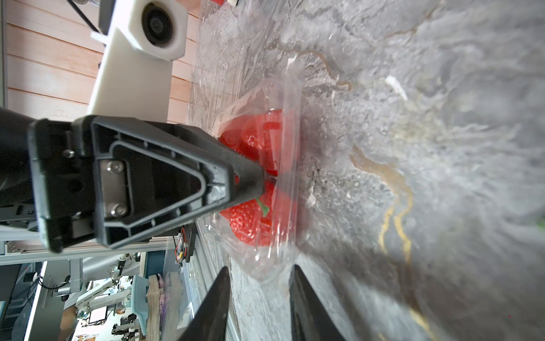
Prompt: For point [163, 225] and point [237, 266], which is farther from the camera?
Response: point [237, 266]

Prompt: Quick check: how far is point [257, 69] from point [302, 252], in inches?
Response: 6.4

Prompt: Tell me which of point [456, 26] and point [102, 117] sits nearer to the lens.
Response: point [456, 26]

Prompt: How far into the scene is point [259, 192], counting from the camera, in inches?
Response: 4.2

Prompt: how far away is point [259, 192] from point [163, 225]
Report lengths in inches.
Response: 2.0

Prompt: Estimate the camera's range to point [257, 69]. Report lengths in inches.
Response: 7.6

